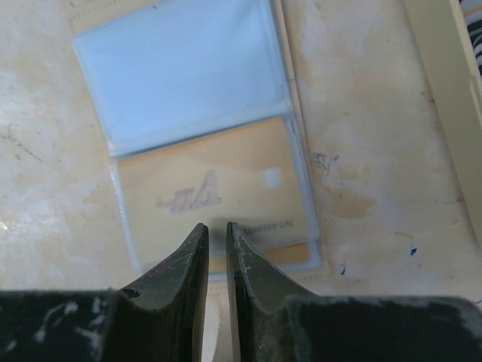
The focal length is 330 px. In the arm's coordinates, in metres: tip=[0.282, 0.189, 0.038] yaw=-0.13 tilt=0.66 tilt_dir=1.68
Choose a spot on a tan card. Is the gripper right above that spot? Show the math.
Tan card: pixel (217, 179)
Where the gripper would land: (220, 225)
Offset right in the image ~ -0.002 m
Offset up in the image ~ 0.021 m
Image right, in the arm's axes = (cos(yaw), sin(yaw)) = (cos(-0.13), sin(-0.13)) = (0.992, -0.130)
Image up, in the arm's axes = (-sin(yaw), cos(yaw)) = (0.130, 0.992)
Move = offset right * image right + offset up * image up = -0.002 * (0.992, -0.130) + 0.021 * (0.130, 0.992) = (0.001, 0.021) m
Target = tip + move = (0.282, 0.189) + (0.001, 0.021) = (0.283, 0.210) m
Distance to move = sqrt(0.001**2 + 0.021**2) = 0.021 m
Lined up (within 0.02 m)? 0.021 >= 0.02, so no
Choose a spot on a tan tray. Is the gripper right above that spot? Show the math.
Tan tray: pixel (437, 20)
Where the gripper would land: (220, 225)
Offset right in the image ~ 0.076 m
Offset up in the image ~ 0.083 m
Image right, in the arm's axes = (cos(yaw), sin(yaw)) = (cos(-0.13), sin(-0.13)) = (0.992, -0.130)
Image up, in the arm's axes = (-sin(yaw), cos(yaw)) = (0.130, 0.992)
Move = offset right * image right + offset up * image up = 0.076 * (0.992, -0.130) + 0.083 * (0.130, 0.992) = (0.086, 0.072) m
Target = tip + move = (0.282, 0.189) + (0.086, 0.072) = (0.368, 0.261) m
Distance to move = sqrt(0.086**2 + 0.072**2) = 0.112 m
Lined up (within 0.02 m)? 0.112 >= 0.02, so no
